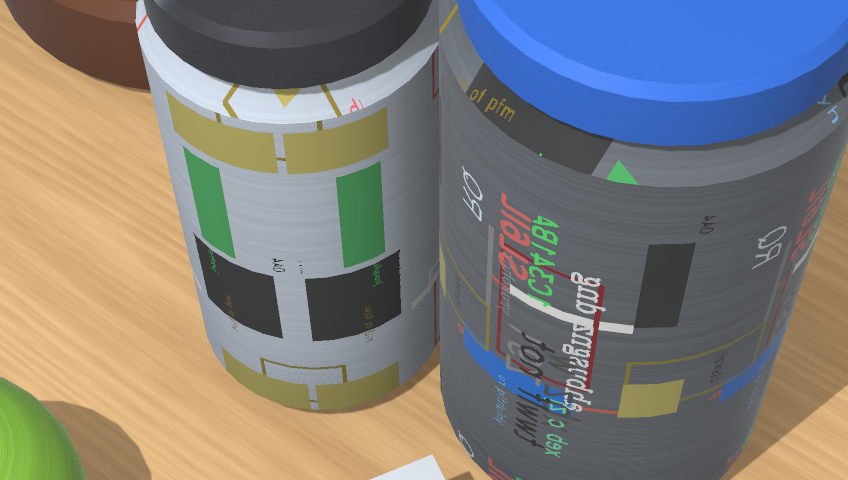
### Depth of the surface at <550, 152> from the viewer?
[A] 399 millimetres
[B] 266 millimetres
B

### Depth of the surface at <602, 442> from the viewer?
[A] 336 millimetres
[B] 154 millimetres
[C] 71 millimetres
A

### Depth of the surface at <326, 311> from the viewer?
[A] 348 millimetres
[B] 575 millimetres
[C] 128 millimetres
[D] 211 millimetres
A

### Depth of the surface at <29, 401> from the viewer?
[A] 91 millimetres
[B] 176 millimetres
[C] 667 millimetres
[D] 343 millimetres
D

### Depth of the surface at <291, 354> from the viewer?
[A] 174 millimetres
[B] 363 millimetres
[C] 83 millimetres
B

